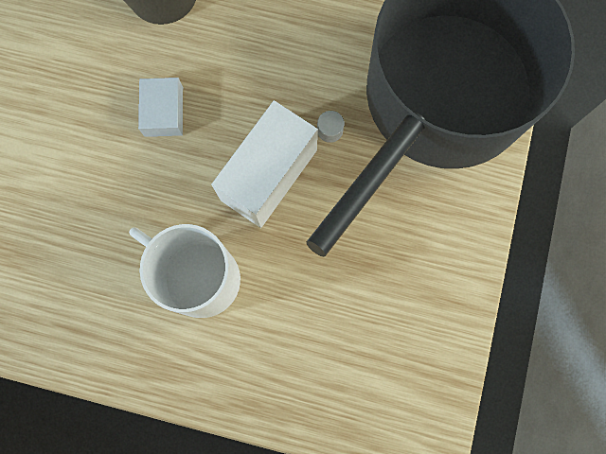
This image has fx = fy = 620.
### I'd like the distance from the camera to the pot at (x=454, y=87). I need it in inches. Leave out the unit.
29

### How far back from the lens is the mug at (x=187, y=270)? I need it in inches. Leave out the unit.
27

### Which is nearer to the camera, would you say: the spot at pixel (x=442, y=16) or the block at (x=266, y=164)?
block at (x=266, y=164)

### If I drew a straight line from the mug at (x=187, y=270) to the spot at pixel (x=23, y=411), how long would it be? I need it in inches. Leave out the unit.
23

### distance from camera to the box at (x=160, y=107)? I need it in inches. Leave out the unit.
28

### Find the depth of the spot at pixel (x=194, y=334). I need it in inches. Leave out the unit.
27

### Find the depth of the spot at pixel (x=486, y=97). I need it in inches. Leave out the unit.
29

### Camera-to-spot at pixel (x=167, y=118) range? I need it in inches. Leave out the unit.
28

